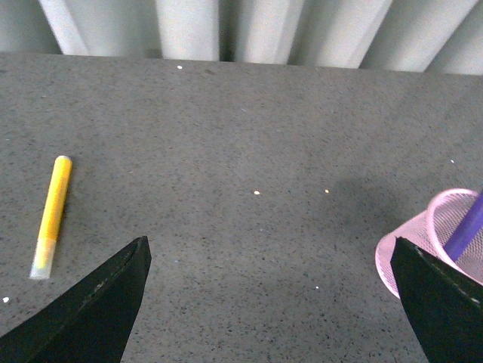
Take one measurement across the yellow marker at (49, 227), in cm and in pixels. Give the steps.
Physical span ≈ 13.1 cm
Opposite edges: (39, 278), (65, 156)
Span in the image = √((65 - 39)² + (278 - 156)²) = 125 px
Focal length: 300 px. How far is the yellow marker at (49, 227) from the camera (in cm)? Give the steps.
Depth = focal length × physical span / span in the image = 300 × 13.1 / 125 = 31.4 cm
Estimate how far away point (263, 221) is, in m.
0.33
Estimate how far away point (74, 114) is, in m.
0.38
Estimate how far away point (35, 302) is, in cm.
26.3
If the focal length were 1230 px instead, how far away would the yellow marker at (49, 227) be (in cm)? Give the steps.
Depth = focal length × physical span / span in the image = 1230 × 13.1 / 125 = 128.9 cm
